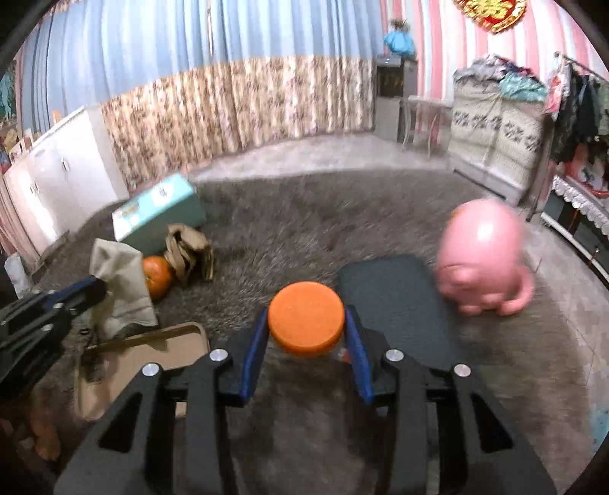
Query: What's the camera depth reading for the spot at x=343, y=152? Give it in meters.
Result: About 1.92 meters.
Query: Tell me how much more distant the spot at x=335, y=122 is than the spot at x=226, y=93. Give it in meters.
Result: About 0.65 meters.
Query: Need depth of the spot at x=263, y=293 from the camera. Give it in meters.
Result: About 0.19 meters.
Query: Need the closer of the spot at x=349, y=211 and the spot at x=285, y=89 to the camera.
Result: The spot at x=349, y=211.
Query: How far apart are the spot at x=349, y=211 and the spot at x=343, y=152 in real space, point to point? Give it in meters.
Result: About 1.88 meters.
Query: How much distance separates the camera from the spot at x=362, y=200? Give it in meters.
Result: About 0.27 meters.
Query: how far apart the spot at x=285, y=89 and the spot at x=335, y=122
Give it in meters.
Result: About 0.69 meters.
